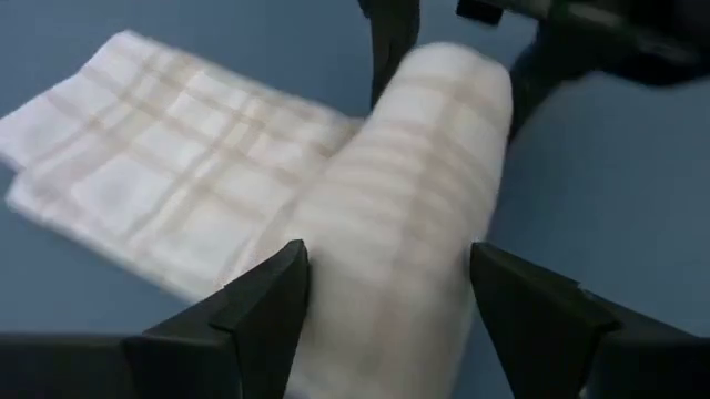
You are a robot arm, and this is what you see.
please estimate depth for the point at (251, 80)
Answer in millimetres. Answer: 240mm
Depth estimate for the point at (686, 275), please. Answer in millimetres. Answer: 151mm
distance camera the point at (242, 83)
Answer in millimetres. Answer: 232mm
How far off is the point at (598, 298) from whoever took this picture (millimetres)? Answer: 72mm
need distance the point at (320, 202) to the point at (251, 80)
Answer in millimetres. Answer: 159mm
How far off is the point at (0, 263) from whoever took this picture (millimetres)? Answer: 180mm
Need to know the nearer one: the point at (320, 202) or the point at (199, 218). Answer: the point at (320, 202)
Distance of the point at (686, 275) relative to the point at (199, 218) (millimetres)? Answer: 224mm
